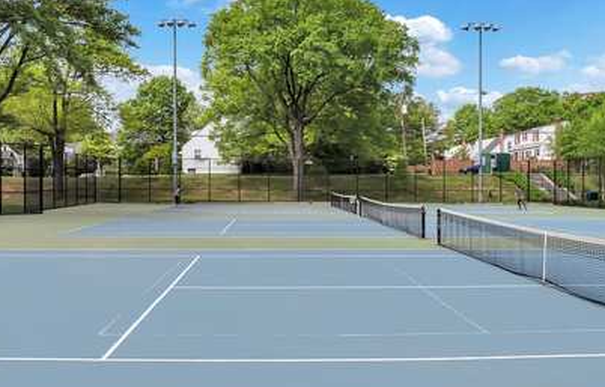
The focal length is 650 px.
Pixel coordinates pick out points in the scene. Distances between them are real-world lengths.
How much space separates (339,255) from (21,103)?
123 feet

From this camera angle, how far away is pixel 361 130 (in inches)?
1925

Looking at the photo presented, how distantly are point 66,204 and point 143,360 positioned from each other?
35903mm

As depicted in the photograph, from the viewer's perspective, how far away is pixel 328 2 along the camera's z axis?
45.1 meters

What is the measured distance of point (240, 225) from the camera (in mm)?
24654

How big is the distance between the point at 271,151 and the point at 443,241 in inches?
1539

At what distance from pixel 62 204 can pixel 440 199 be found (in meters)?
26.5

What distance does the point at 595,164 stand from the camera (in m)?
48.1

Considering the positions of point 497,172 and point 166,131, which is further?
point 166,131

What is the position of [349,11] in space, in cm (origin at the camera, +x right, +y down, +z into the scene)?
(344, -1322, 4664)

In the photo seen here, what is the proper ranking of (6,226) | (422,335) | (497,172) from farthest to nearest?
(497,172) > (6,226) > (422,335)

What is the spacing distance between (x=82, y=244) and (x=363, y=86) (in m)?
31.7

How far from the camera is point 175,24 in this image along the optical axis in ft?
132

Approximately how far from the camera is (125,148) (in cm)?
7418

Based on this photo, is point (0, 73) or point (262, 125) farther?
point (262, 125)

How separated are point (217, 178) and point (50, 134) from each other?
13.8 m

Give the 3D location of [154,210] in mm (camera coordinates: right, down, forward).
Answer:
(-8265, 903, 36413)

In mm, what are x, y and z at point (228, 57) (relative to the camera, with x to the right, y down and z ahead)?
(-5088, -9267, 44115)

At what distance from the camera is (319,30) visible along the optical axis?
4152 centimetres

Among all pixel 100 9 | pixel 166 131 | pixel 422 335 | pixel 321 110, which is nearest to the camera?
pixel 422 335

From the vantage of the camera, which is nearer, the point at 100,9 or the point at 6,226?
the point at 6,226

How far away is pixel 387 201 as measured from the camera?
4737cm

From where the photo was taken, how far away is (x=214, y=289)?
10.1 m
